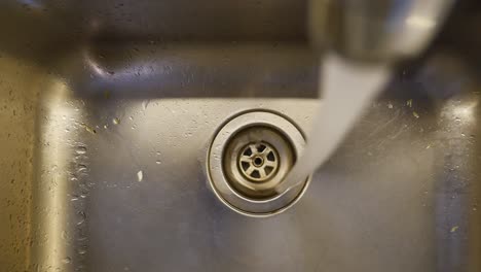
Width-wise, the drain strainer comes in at 8.3 cm.
